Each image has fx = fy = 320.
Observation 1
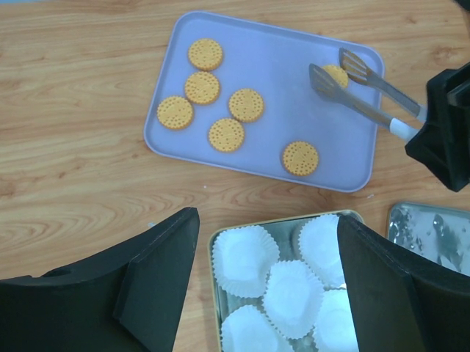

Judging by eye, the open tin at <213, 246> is 15.2 inches from the camera.
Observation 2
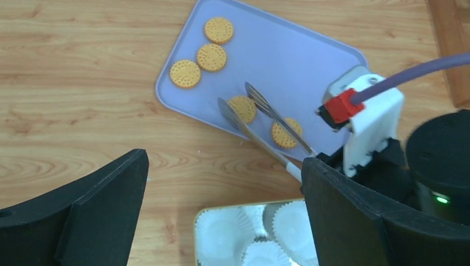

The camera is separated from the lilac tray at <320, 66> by 21.0 inches.
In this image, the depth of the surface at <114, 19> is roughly 19.9 inches.
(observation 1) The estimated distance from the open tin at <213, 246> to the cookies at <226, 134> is 5.8 inches.
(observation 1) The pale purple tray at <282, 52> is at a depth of 18.1 inches.
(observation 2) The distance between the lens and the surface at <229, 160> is 18.6 inches.
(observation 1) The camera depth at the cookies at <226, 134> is 16.8 inches.
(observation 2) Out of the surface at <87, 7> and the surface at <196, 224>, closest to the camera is the surface at <196, 224>.
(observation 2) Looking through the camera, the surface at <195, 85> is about 19.4 inches away.
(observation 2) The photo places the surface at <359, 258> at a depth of 3.4 inches.
